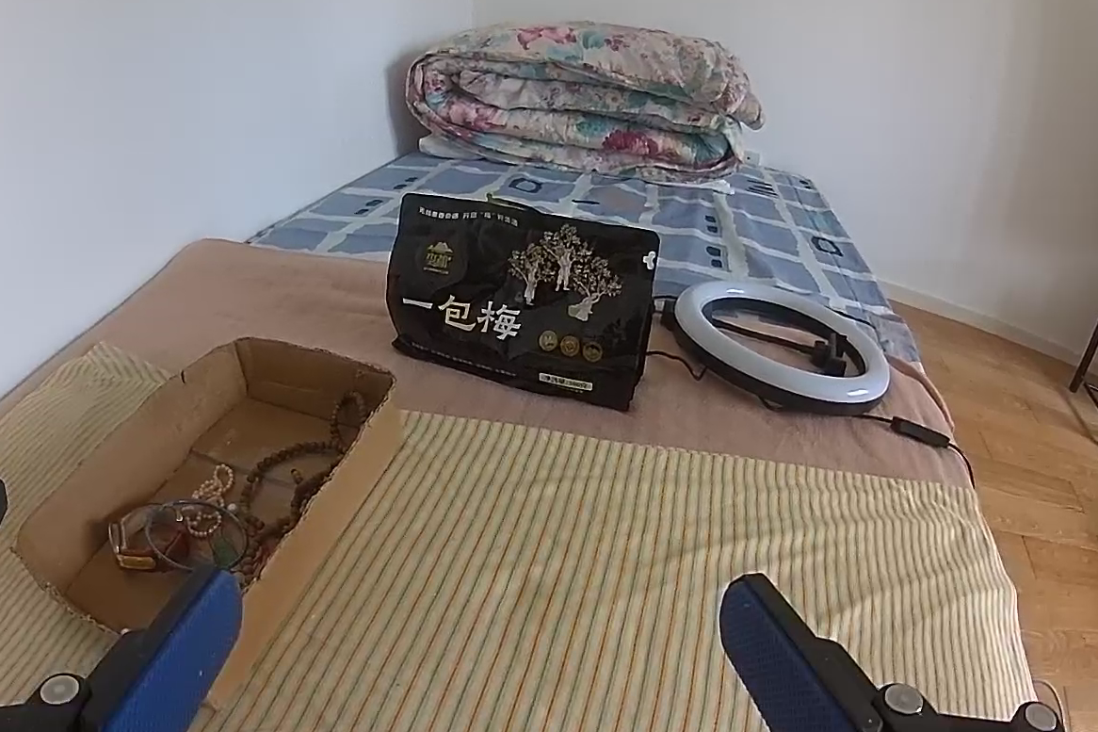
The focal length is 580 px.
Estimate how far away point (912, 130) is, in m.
1.15
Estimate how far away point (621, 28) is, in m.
1.00
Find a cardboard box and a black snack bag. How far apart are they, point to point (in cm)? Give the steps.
Cardboard box: at (253, 395), depth ≈ 47.8 cm
Black snack bag: at (536, 301), depth ≈ 48.2 cm
Offset across the image ≈ 25.6 cm
Depth offset = 48.2 - 47.8 = 0.4 cm
Distance = √(offset across the image² + depth offset²) = √(25.6² + 0.4²) = 25.6 cm
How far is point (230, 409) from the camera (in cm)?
46.5
